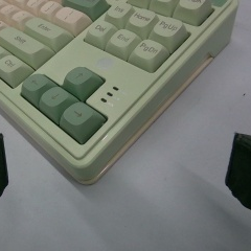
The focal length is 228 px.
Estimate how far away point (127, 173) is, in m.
0.123
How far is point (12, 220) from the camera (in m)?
0.118
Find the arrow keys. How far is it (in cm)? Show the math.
Position in the image: (64, 103)
Opposite edges: (45, 114), (66, 92)
Size in the image = √((66 - 45)² + (114 - 92)²) = 30 px
True size ≈ 1.6 cm
Depth = focal length × true size / size in the image = 228 × 1.6 / 30 = 12.2 cm
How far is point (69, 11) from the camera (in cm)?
16.5
